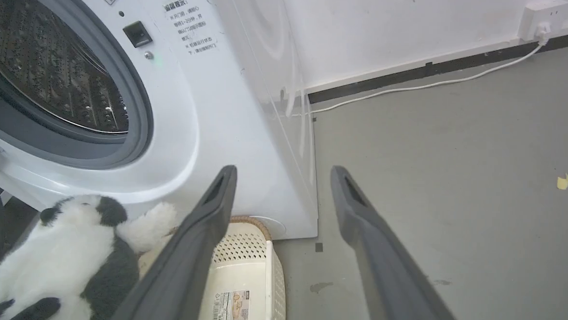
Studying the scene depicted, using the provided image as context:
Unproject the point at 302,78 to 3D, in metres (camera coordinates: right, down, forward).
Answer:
(0.057, -0.255, 0.736)

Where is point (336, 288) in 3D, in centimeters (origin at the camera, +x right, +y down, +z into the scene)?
(10.0, 24.8, 45.6)

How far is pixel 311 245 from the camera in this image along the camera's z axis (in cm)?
52.7

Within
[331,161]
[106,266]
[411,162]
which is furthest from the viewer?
[331,161]

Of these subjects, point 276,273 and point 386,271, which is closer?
point 386,271

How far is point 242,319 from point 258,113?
1.362ft

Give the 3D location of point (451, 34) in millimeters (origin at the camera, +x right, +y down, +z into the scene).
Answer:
(486, -365, 678)

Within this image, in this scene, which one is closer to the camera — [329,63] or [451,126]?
[451,126]

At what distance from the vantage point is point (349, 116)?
0.777 metres

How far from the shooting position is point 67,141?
16.55 inches

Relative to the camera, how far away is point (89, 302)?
0.213 meters

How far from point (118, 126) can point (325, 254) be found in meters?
0.506

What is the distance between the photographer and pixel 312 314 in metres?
0.438

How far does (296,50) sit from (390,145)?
401 mm

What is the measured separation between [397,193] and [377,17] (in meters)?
0.489

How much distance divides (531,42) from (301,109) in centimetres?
71.5

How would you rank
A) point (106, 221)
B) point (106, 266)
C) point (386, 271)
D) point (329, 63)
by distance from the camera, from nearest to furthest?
point (386, 271) → point (106, 266) → point (106, 221) → point (329, 63)

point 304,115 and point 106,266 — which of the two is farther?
point 304,115

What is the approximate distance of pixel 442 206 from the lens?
0.503m

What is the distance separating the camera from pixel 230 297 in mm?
495

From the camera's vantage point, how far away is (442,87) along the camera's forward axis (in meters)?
0.725

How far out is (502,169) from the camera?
51.3 centimetres

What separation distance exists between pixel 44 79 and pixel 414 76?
3.159 feet
